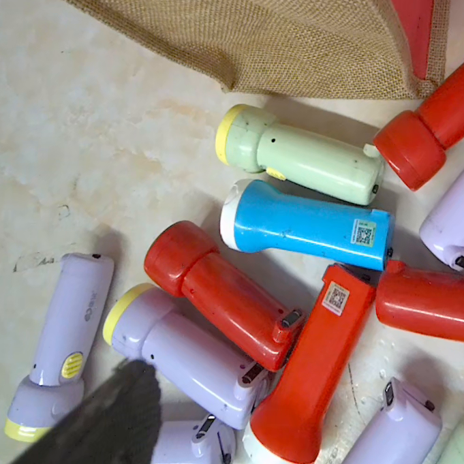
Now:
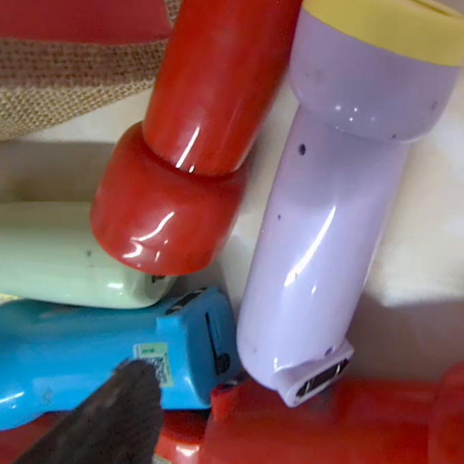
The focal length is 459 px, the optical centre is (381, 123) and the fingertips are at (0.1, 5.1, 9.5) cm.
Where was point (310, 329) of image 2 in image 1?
out of view
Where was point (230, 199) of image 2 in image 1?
[441, 161]
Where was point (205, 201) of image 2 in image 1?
[437, 155]
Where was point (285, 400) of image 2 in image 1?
[445, 262]
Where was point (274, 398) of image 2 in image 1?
[435, 262]
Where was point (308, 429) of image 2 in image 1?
[442, 289]
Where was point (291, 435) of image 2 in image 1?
[432, 290]
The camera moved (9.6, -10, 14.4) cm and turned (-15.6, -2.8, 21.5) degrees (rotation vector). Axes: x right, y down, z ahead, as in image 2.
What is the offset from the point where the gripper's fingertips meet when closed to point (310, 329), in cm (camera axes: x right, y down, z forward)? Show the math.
Match in image 1: out of view, so can't triangulate
Depth by eye ≈ 14.1 cm
Right of the camera ≈ -2.2 cm
Down from the camera ≈ 5.9 cm
Offset = (right, down, depth) - fingertips = (-2.2, 5.9, 14.1) - (0.1, 5.1, 9.5) = (-2.3, 0.8, 4.6) cm
Is that point where the fingertips would close? no
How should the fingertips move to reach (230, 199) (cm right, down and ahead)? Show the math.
Match in image 1: (441, 161)
Lens distortion: small
Corrected for the turn = (441, 161) rotated by (15.6, 2.8, -21.5) degrees = (451, 8)
Disparity in x = 451 - 230 = 221 px
Pixels from centre = 451 - 381 = 70 px
Depth = (focal length * move right - pixels from centre * move ahead) / disparity = (459 * 9.6 - 70 * 14.4) / 221 = (4406.4 - 1008) / 221 = 3398.4 / 221 = 15.4 cm
Right of the camera ≈ -5.1 cm
Down from the camera ≈ 2.4 cm
Offset = (right, down, depth) - fingertips = (-5.1, 2.4, 15.4) - (0.1, 5.1, 9.5) = (-5.2, -2.7, 5.9) cm
Is that point where the fingertips would close? no
